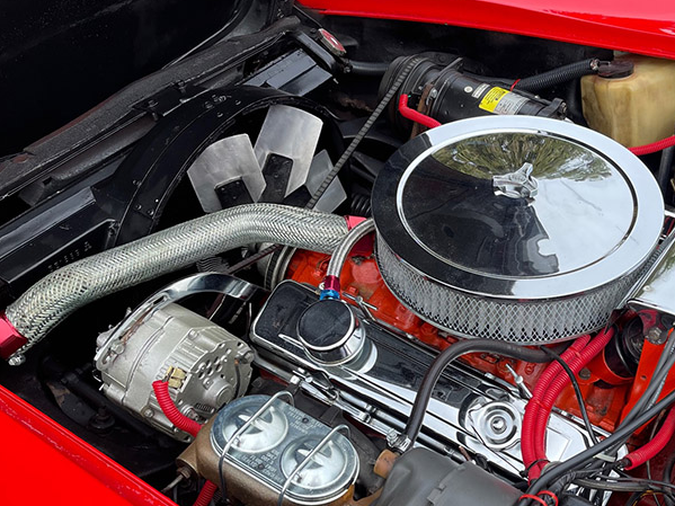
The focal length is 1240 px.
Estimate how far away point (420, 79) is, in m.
1.873
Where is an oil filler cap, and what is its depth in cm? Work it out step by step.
Position in the image: (330, 331)
Edges: (307, 310), (356, 354)
Size in pixels = √((356 - 307)² + (354 - 310)²) = 66 px
Physical size ≈ 7.9 cm
Distance = focal length · physical size / size in pixels = 1240 · 7.9 / 66 = 148.4 cm
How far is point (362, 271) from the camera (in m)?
1.621
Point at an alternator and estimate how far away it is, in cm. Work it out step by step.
Position in the image: (174, 361)
Edges: (96, 361), (251, 369)
Size in pixels = √((251 - 96)² + (369 - 361)²) = 155 px
Physical size ≈ 18.3 cm
Distance = focal length · physical size / size in pixels = 1240 · 18.3 / 155 = 146.4 cm
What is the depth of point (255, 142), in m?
1.701
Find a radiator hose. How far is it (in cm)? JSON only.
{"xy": [154, 264], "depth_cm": 149.3}
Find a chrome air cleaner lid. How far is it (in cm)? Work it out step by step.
Position in the image: (515, 227)
Edges: (378, 227), (662, 227)
Size in pixels = 662 - 378 = 284 px
Physical size ≈ 33.8 cm
Distance = focal length · physical size / size in pixels = 1240 · 33.8 / 284 = 147.6 cm
